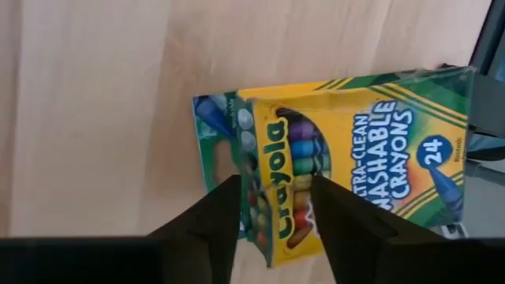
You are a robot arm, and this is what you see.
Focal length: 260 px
[request] Give the lateral move that would center the gripper on the lone crayon box seen at <355, 146>. (Unit: cm)
[reply] 2.9 to the right
[request] Wrist camera view: which way, up or down, to aim the gripper at the lone crayon box seen at <355, 146>?
[reply] up
